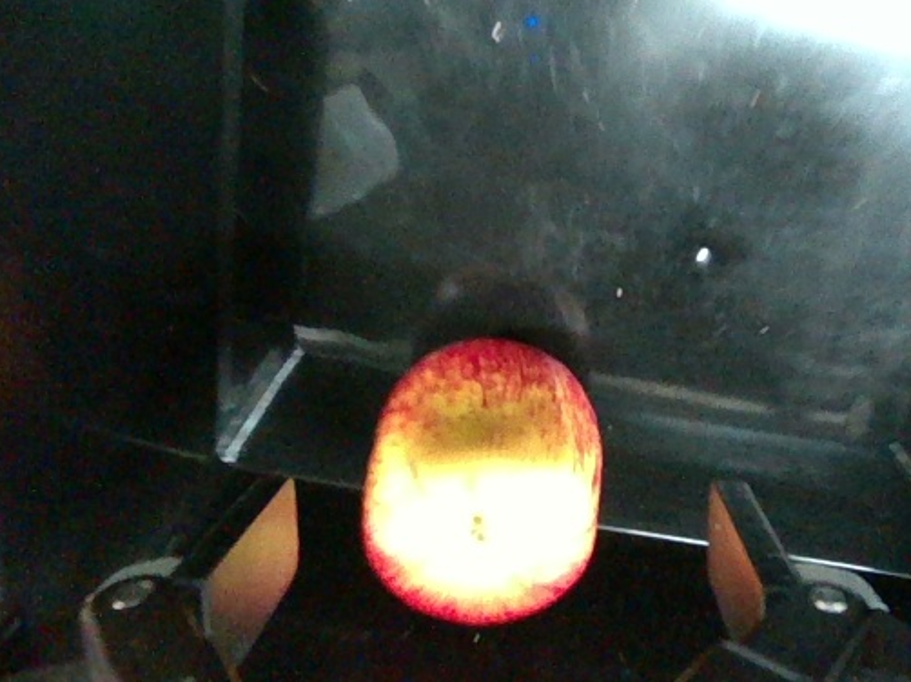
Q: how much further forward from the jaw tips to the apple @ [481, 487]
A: 0.8 inches
